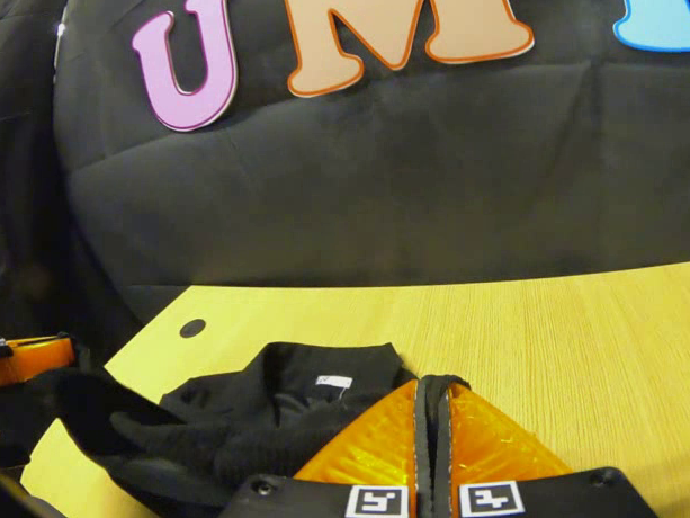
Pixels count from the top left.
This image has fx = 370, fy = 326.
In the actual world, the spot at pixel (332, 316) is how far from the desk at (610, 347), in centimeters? I get 38.7 centimeters.
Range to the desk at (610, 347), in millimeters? 326 millimeters from the camera.
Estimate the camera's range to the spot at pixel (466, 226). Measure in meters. 0.528 meters from the camera.
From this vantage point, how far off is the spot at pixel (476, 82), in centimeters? Maybe 41.4 centimeters.
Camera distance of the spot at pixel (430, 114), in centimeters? Looks like 46.0 centimeters.
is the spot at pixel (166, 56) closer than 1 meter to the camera Yep
